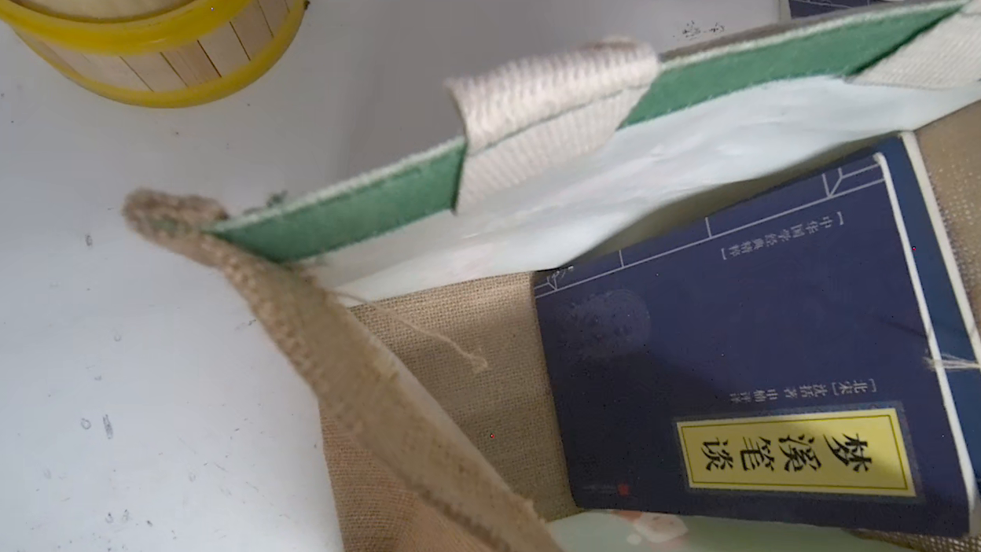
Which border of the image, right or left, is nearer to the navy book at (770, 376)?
Right.
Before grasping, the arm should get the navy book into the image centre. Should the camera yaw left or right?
Right.
